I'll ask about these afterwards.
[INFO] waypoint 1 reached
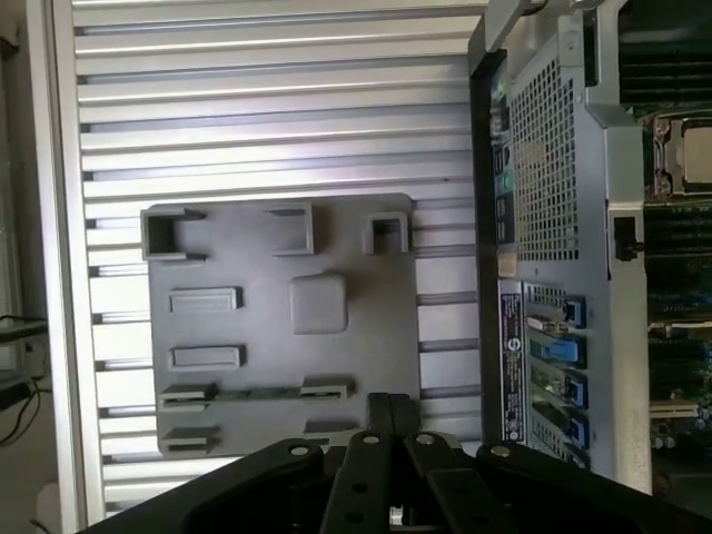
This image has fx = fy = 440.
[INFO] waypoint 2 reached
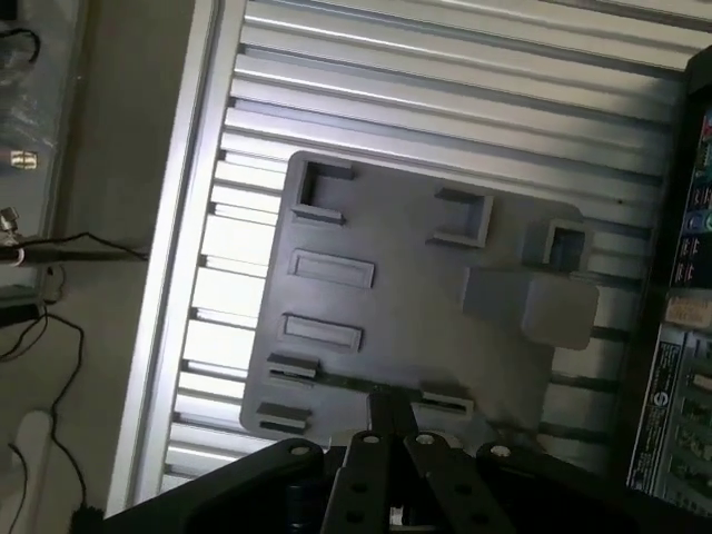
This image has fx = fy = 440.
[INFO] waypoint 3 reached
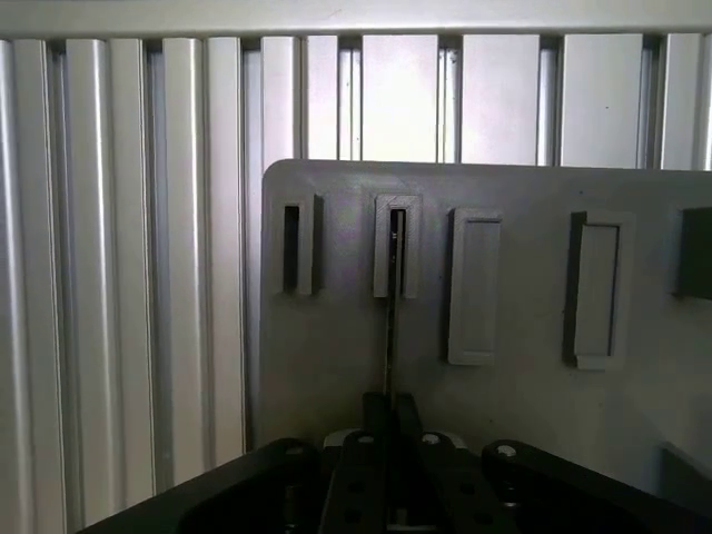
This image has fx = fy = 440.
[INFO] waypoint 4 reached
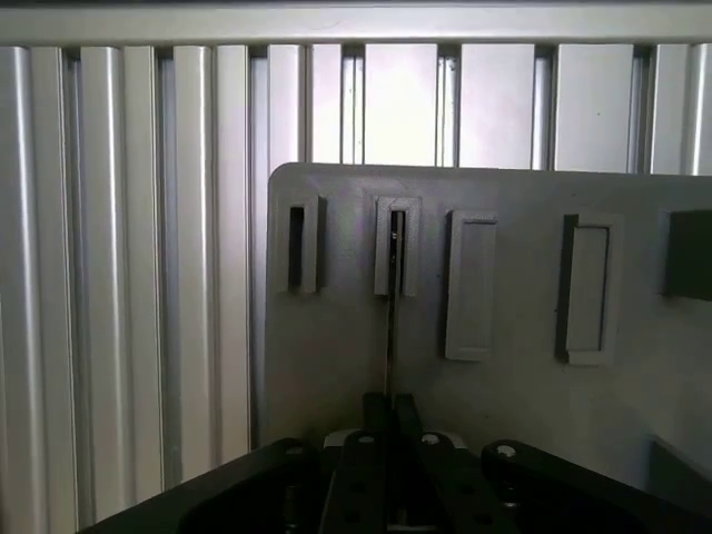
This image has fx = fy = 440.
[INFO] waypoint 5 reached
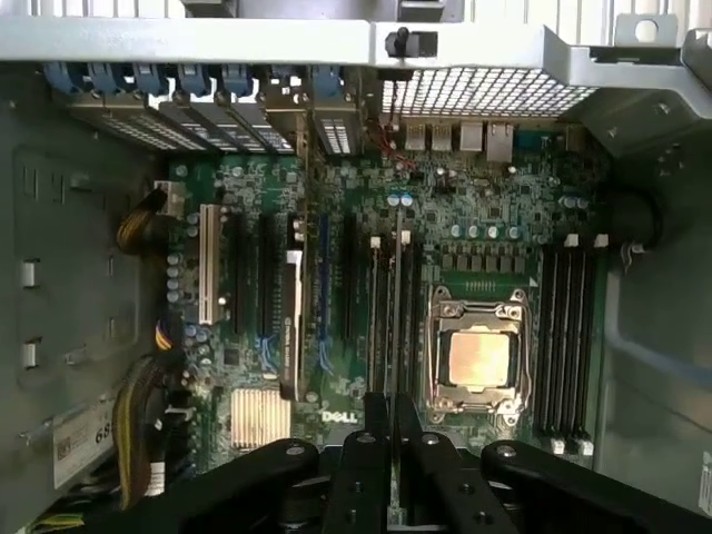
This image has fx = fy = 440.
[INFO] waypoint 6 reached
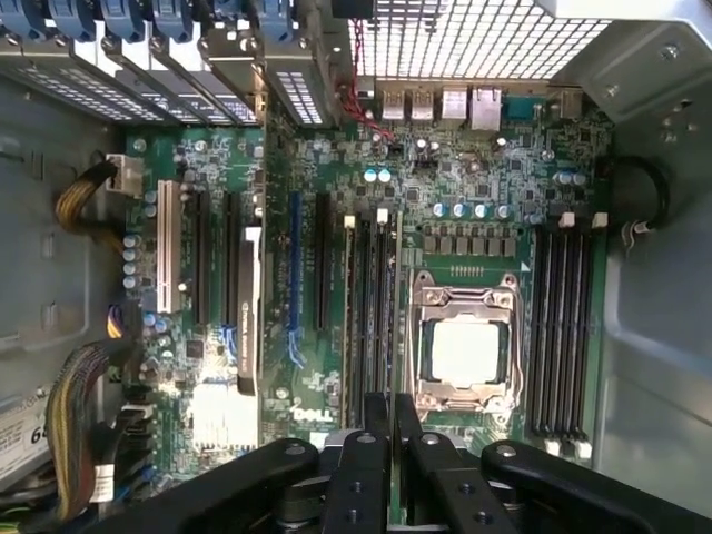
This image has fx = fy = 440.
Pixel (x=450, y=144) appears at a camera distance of 11.2 inches.
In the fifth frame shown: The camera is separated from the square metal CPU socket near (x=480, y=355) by 12.4 inches.
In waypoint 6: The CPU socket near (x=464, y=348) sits 11.3 inches from the camera.
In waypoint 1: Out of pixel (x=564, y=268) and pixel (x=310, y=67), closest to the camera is pixel (x=564, y=268).
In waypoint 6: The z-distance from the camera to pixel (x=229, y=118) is 10.8 inches.
